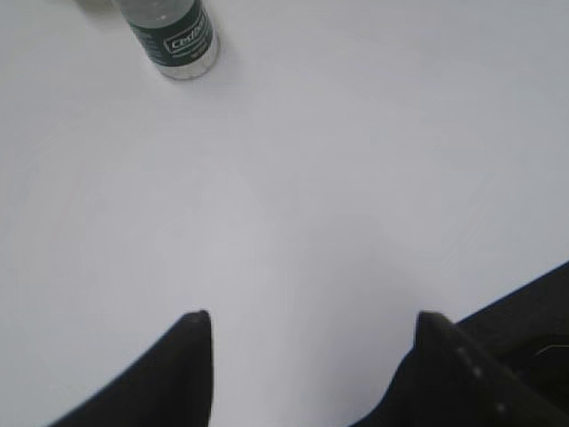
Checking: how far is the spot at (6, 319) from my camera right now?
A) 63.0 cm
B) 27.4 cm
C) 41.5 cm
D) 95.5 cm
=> C
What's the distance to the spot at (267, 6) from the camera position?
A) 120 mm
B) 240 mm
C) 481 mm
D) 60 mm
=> C
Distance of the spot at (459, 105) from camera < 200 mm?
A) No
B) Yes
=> A
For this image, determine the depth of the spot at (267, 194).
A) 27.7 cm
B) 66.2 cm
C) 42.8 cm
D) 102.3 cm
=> C
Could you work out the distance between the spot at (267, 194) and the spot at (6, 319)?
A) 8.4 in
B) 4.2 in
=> A
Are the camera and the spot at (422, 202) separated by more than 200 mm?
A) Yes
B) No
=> A
